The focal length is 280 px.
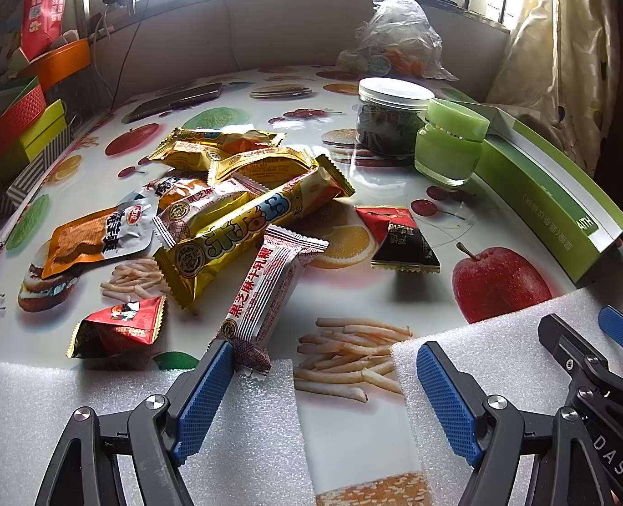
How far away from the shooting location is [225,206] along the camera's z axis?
0.158 meters

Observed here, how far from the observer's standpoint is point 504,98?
56.6 centimetres

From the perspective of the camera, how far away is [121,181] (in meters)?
0.227

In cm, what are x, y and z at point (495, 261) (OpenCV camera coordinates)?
(12.3, 0.4, 15.8)

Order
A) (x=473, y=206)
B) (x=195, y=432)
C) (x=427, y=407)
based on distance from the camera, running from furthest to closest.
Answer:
(x=473, y=206)
(x=427, y=407)
(x=195, y=432)

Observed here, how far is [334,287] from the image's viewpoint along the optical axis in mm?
147

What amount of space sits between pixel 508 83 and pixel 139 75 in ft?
3.115

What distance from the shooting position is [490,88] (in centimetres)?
57.9

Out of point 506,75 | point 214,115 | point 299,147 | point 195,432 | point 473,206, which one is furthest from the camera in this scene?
point 506,75

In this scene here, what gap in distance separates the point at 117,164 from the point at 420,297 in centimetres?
32.8

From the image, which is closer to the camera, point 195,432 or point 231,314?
point 195,432

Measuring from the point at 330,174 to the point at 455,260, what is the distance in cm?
10.2

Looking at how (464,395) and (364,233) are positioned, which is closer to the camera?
(464,395)

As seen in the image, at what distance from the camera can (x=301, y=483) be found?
81 millimetres

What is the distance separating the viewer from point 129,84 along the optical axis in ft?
1.518

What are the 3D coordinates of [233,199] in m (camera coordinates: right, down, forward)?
(-0.047, -0.032, 0.162)

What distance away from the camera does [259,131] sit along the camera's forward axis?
228 millimetres

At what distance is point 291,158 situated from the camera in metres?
0.197

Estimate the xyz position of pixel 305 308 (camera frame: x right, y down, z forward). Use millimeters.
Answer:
(-3, 28, 140)

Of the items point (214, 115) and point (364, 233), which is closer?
point (364, 233)

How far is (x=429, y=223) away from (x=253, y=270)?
12.4 centimetres

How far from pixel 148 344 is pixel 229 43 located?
25.64 inches

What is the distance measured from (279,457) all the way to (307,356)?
48 mm
